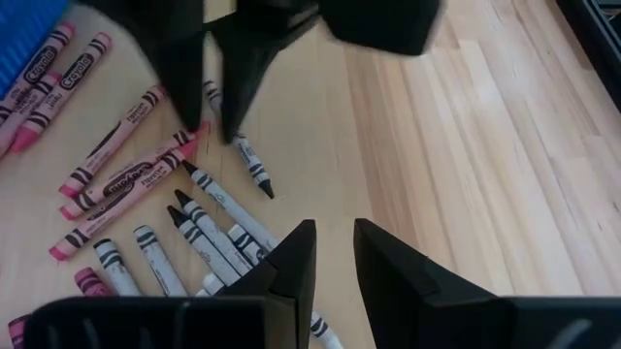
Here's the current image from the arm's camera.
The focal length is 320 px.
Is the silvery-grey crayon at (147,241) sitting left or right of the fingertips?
left
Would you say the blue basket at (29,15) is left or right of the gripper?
left
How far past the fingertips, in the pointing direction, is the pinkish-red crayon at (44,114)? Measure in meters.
0.08 m
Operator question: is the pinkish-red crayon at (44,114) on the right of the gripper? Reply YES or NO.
NO
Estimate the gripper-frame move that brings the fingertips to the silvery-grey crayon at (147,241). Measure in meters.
0.09 m left / 0.03 m down / 0.04 m forward
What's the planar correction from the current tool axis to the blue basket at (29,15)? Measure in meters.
0.18 m left / 0.08 m up
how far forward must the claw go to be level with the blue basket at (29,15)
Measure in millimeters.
116 mm
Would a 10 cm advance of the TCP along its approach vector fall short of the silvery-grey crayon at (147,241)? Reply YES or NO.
NO
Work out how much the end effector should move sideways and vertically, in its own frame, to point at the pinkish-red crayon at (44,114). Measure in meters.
0.16 m left / 0.03 m up
